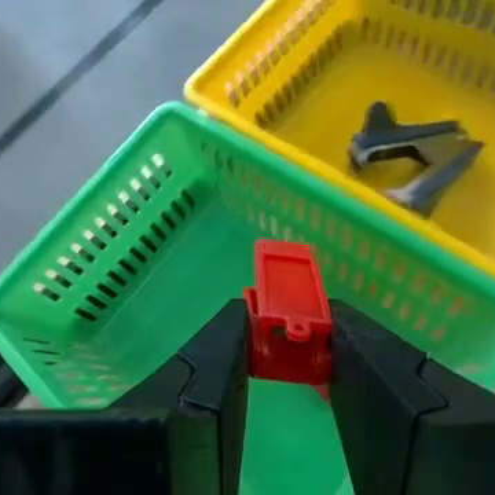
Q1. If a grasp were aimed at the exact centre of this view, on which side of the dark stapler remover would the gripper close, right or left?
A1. left

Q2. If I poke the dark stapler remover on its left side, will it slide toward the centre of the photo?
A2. no

